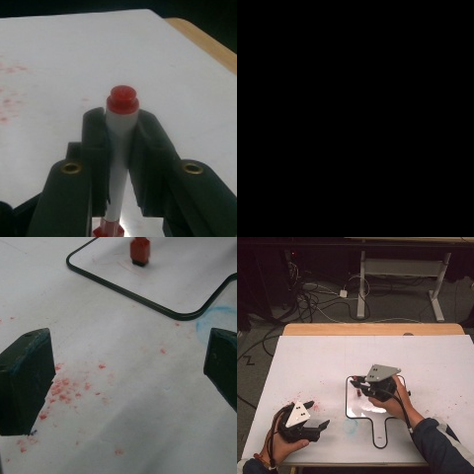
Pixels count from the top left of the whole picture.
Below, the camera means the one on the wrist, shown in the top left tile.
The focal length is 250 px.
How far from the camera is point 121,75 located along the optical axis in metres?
0.31

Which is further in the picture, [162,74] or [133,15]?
[133,15]

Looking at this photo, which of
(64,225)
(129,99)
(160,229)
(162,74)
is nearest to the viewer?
(64,225)

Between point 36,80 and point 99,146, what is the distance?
20.7 centimetres

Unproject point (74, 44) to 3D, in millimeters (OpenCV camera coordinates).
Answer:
(-60, -99, 332)

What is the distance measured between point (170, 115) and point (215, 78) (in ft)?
0.39

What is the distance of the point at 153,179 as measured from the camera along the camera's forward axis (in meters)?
0.08

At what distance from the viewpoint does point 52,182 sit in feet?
0.21

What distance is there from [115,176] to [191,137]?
0.17 m

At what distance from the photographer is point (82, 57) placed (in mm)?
316

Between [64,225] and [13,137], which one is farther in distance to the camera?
[13,137]

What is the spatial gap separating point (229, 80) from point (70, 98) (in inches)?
8.90

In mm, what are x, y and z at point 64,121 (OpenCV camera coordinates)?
(-52, 3, 231)

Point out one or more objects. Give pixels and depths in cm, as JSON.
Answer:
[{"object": "white marker", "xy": [117, 152], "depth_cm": 9.4}]

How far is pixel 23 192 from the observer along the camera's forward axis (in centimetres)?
17.4

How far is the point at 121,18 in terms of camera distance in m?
0.42

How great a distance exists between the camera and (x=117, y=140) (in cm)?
9.2

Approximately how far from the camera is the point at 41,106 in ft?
0.78
